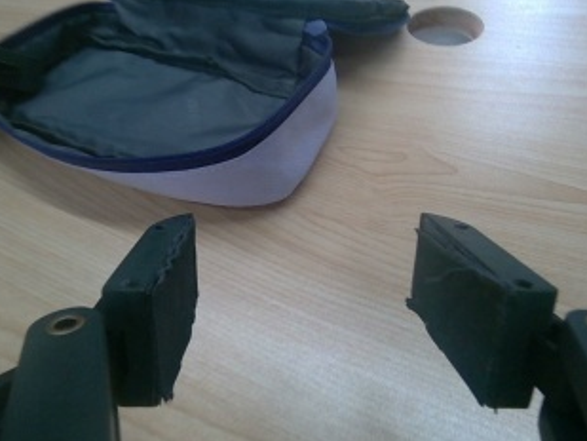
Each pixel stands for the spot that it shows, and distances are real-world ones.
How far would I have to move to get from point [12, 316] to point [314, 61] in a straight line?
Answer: About 19.6 centimetres apart.
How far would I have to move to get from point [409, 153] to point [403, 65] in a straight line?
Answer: About 7.8 centimetres apart.
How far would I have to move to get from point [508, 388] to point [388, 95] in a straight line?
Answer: About 20.5 centimetres apart.
